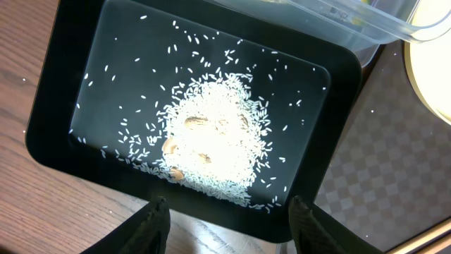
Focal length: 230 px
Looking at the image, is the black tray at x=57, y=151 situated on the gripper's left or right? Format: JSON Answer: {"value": "left"}
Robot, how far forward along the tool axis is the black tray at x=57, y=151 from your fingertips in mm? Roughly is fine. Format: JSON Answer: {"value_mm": 124}
